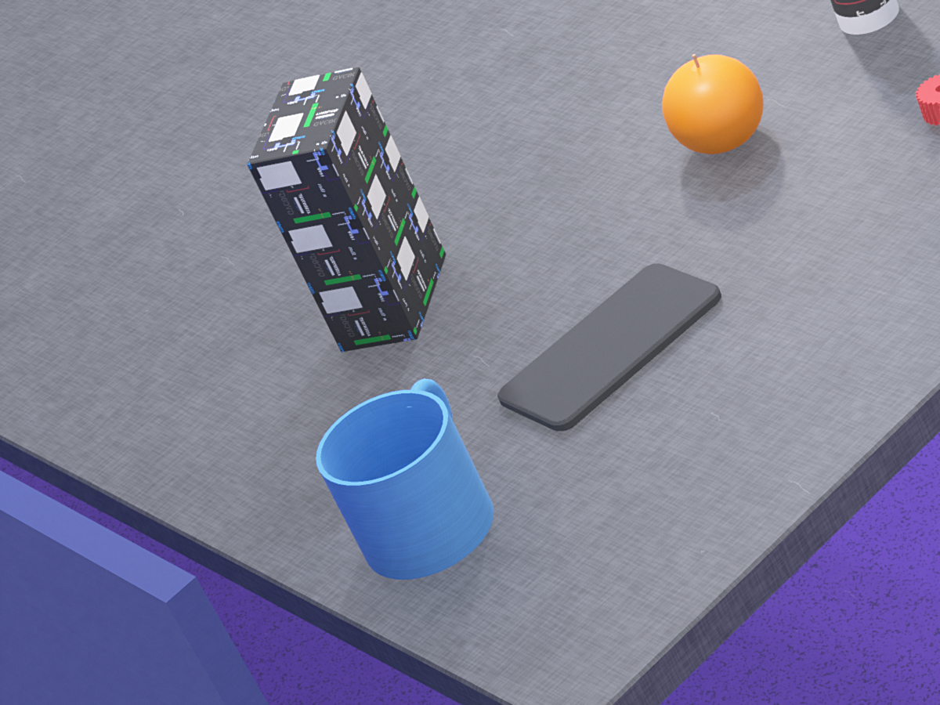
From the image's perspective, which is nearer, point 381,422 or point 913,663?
point 381,422

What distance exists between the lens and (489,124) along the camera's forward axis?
7.315ft

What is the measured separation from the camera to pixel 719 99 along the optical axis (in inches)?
80.26

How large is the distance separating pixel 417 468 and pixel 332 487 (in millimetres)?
58

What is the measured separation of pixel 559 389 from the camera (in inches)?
75.55

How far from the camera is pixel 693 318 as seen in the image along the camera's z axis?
193.2cm

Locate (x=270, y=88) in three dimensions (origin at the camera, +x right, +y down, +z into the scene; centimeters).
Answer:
(-16.2, -21.5, 240.3)

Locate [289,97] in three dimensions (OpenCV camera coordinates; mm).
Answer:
(-123, -174, 2020)

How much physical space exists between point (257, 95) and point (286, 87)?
1.219 ft

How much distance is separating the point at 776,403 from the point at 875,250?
0.495 feet

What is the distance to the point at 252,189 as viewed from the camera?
89.93 inches

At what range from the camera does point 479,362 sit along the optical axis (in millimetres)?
1991

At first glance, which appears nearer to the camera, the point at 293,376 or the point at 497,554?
the point at 497,554

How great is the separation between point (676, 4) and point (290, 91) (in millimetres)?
381

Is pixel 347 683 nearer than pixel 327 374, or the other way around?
pixel 327 374

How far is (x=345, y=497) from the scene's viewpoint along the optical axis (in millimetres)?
1807

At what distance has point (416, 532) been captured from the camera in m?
1.81
